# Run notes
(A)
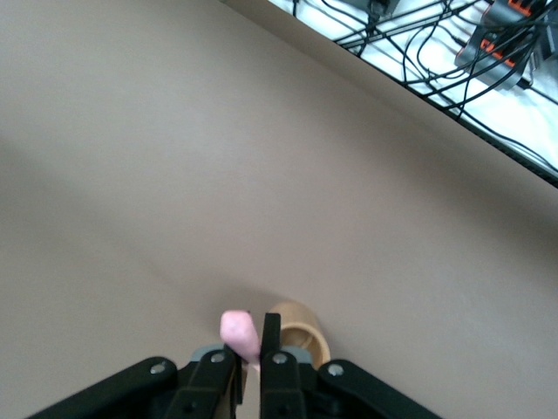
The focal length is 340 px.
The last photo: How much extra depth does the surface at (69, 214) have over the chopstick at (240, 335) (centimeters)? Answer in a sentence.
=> The depth offset of the surface at (69, 214) relative to the chopstick at (240, 335) is 37.8cm.
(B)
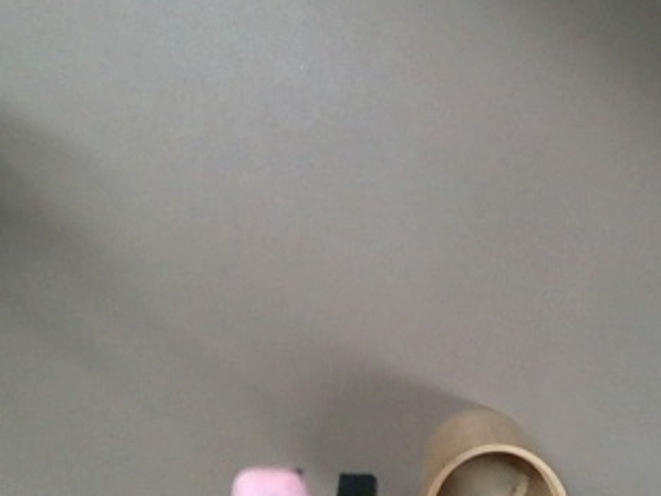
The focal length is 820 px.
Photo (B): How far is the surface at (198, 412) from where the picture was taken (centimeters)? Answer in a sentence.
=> The distance from the camera to the surface at (198, 412) is 58.4cm.
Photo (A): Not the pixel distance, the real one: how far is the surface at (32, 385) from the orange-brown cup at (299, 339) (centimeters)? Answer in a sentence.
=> The distance separating the surface at (32, 385) and the orange-brown cup at (299, 339) is roughly 39.8cm.
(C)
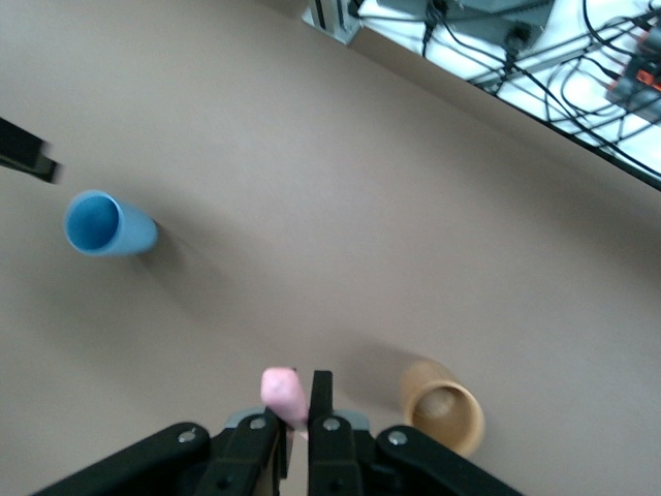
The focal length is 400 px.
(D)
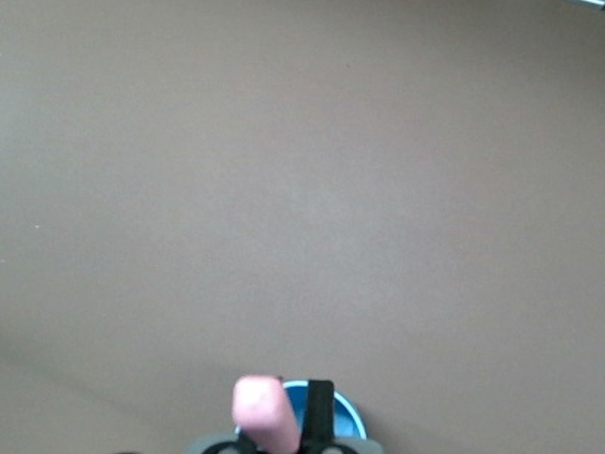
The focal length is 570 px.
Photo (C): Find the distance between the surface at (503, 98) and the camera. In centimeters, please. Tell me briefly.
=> From the lens, the surface at (503, 98) is about 56.1cm away.
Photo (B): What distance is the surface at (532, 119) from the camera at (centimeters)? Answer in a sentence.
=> The estimated depth of the surface at (532, 119) from the camera is 55.7cm.
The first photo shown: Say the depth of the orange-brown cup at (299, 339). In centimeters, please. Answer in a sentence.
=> Measured from the camera, the orange-brown cup at (299, 339) is 47.0cm away.
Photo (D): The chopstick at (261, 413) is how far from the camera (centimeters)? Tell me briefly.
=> Measured from the camera, the chopstick at (261, 413) is 11.5cm away.
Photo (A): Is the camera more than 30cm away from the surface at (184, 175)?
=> yes
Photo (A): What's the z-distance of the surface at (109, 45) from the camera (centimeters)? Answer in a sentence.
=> The z-distance from the camera to the surface at (109, 45) is 51.0cm.
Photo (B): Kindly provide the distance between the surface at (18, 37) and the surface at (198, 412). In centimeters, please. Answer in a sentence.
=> distance from the surface at (18, 37) to the surface at (198, 412) is roughly 30.0cm
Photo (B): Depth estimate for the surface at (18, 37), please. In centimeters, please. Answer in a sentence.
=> Seen from the camera, the surface at (18, 37) lies at a depth of 60.2cm.
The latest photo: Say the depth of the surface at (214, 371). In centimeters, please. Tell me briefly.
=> The depth of the surface at (214, 371) is 44.6cm.
